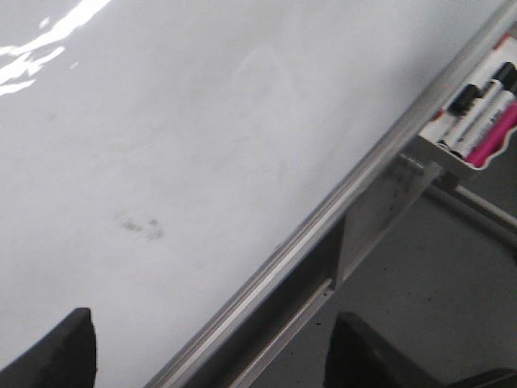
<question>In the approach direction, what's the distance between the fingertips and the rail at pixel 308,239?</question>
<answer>19.3 cm</answer>
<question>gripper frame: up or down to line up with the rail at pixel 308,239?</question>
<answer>down</answer>
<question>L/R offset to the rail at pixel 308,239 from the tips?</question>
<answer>6.8 cm to the right</answer>
